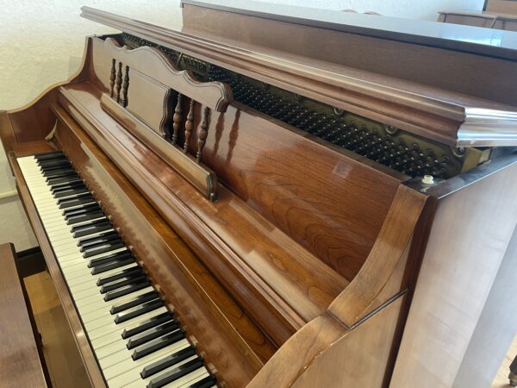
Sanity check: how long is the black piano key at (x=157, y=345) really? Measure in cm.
9.6
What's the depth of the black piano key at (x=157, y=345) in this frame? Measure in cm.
93.7
